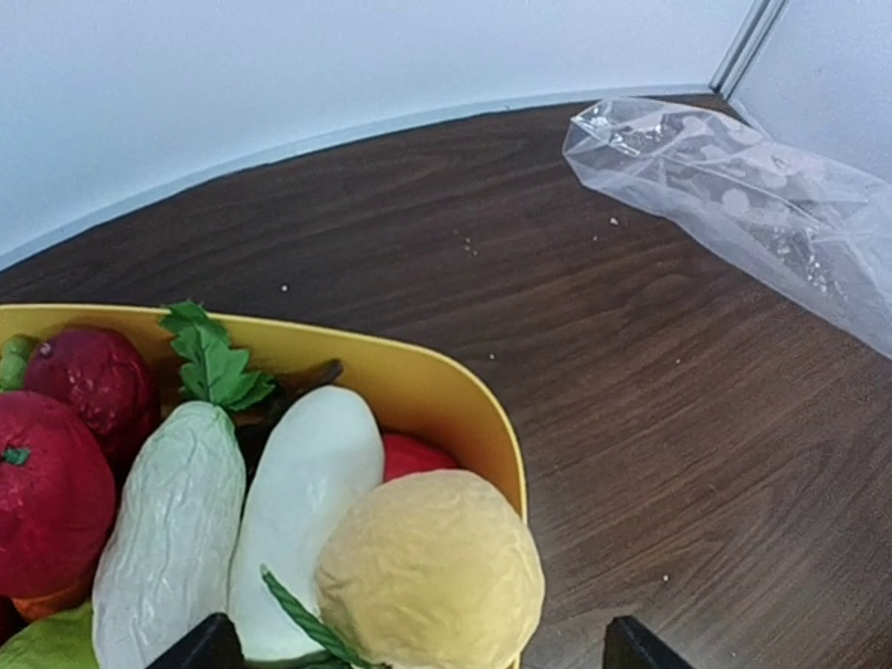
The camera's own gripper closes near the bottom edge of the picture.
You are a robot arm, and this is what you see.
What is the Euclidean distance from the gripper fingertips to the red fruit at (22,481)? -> 5.1 in from the fingertips.
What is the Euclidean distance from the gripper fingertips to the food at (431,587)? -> 1.5 in from the fingertips.
